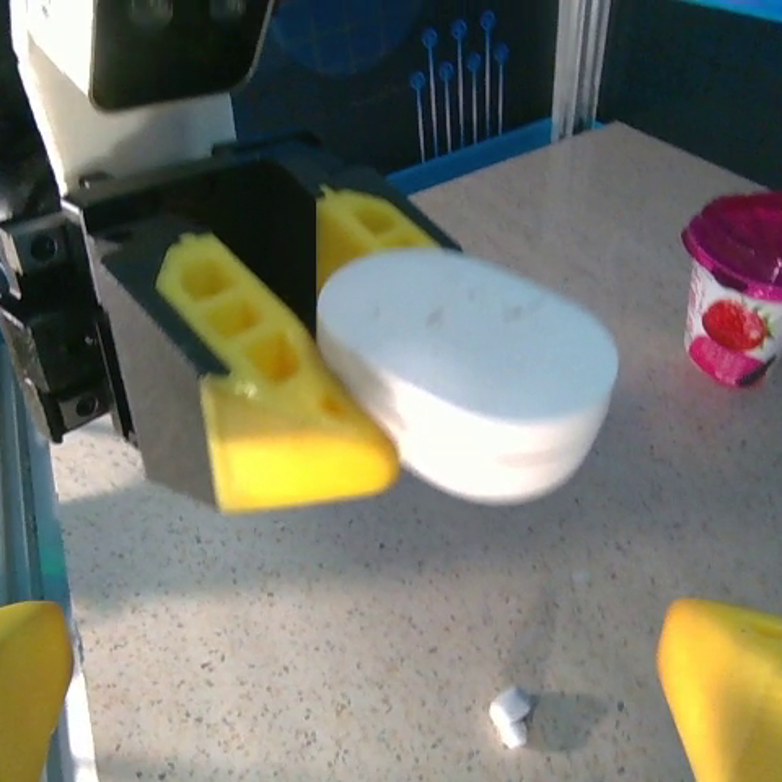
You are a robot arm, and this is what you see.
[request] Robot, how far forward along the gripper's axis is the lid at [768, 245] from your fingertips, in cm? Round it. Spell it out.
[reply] thirty-two centimetres
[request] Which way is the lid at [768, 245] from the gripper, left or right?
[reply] right
